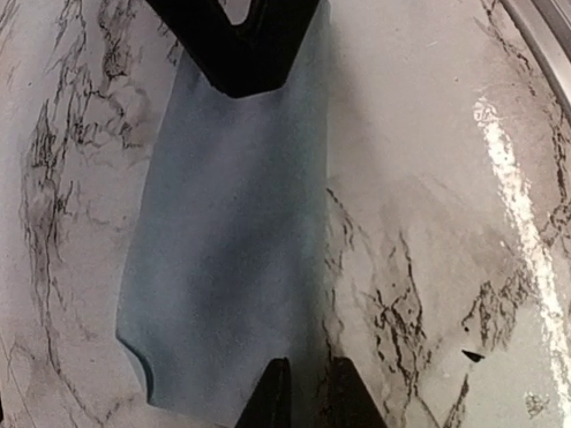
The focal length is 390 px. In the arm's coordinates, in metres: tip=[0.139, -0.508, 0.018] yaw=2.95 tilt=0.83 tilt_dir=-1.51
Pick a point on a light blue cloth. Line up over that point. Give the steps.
Light blue cloth: pixel (219, 291)
Spot straight below the gripper: (315, 372)
Gap right in the picture ≈ -0.029 m
Gap up in the picture ≈ 0.023 m
Picture right, in the arm's axes = (cos(yaw), sin(yaw)) = (cos(2.95), sin(2.95)) = (-0.982, 0.190)
Picture up, in the arm's axes = (-sin(yaw), cos(yaw)) = (-0.190, -0.982)
Move = gap right × picture right + gap up × picture up = -0.029 × (-0.982, 0.190) + 0.023 × (-0.190, -0.982) = (0.024, -0.028) m
Goal = tip + move = (0.139, -0.508) + (0.024, -0.028) = (0.163, -0.536) m
Distance to move = √(0.024² + (-0.028)²) = 0.037 m
Lined up to begin with (within 0.02 m)? 0.037 ≥ 0.02, so no
